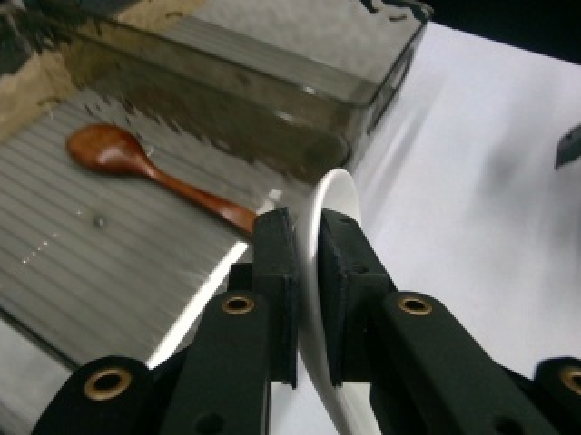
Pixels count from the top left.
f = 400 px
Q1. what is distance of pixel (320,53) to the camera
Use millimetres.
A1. 370

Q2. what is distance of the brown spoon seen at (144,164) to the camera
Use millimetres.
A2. 268

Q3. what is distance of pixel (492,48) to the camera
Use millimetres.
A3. 420

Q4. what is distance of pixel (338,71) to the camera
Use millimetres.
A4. 372

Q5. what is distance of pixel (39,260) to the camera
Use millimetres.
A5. 226

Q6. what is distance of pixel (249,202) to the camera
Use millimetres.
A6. 268

